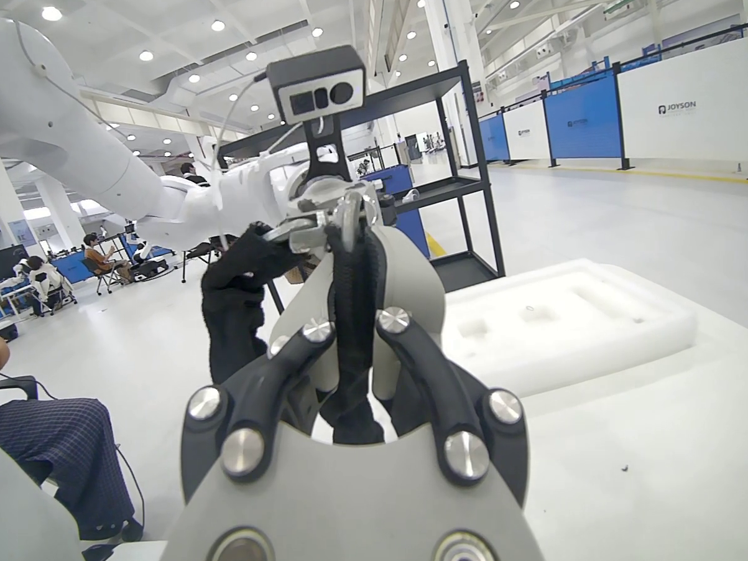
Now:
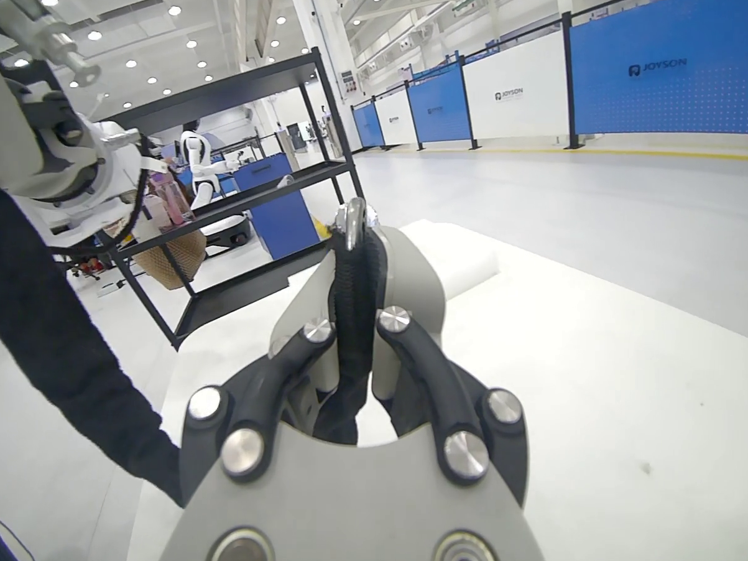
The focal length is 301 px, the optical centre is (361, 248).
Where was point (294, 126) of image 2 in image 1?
[412, 137]
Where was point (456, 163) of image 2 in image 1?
[599, 185]
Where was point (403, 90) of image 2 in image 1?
[538, 101]
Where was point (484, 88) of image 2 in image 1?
[643, 100]
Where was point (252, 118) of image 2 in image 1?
[373, 129]
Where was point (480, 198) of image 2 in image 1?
[626, 229]
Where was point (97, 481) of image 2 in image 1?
hidden
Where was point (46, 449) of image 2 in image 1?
[174, 403]
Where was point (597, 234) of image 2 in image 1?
out of view
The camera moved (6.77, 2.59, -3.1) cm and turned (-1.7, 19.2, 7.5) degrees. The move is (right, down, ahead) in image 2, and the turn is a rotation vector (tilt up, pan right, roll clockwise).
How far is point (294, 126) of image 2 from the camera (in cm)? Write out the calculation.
Match in image 1: (412, 137)
Lens distortion: small
Corrected for the turn = (412, 137) rotated by (1.7, -19.2, -7.5) degrees = (295, 127)
Shift in x = 295 - 294 = 1 px, too small to triangulate
Estimated depth ~ 499.1 cm
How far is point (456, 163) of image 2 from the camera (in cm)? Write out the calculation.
Match in image 1: (599, 185)
Lens distortion: too large to triangulate
Estimated depth ~ 358.3 cm
